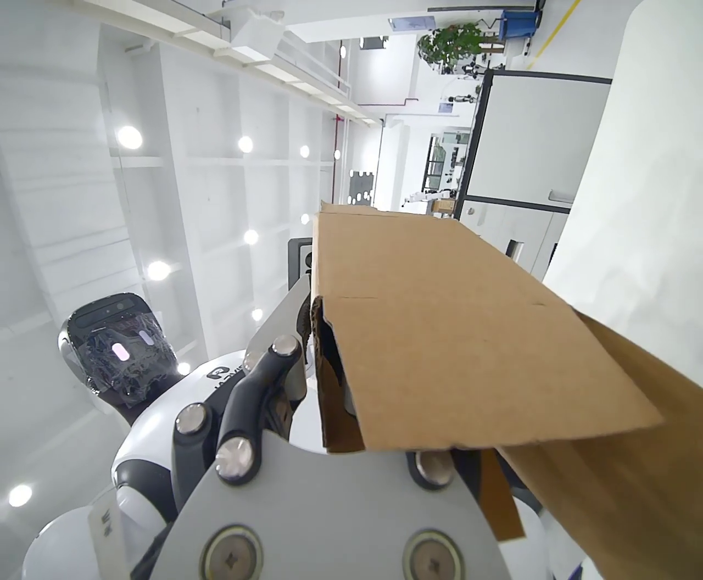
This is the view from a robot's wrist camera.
Operator: Depth of pixel (292,97) from the viewer? Roughly is fine.
Robot: 5.0 m.
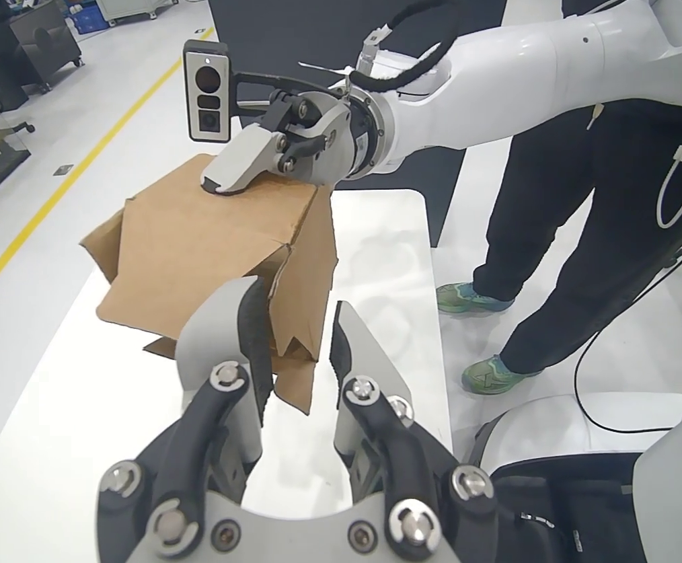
Operator: Depth of pixel (444,329) from the viewer? Roughly is fine.
Robot: 1.2 m.
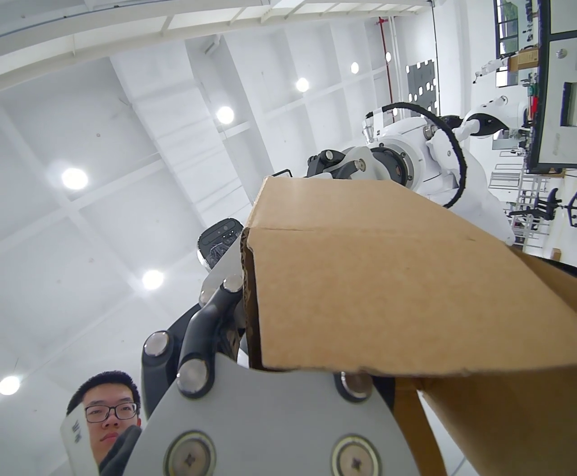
Operator: Depth of pixel (186,179) from the viewer? Roughly is fine.
Robot: 3.5 m.
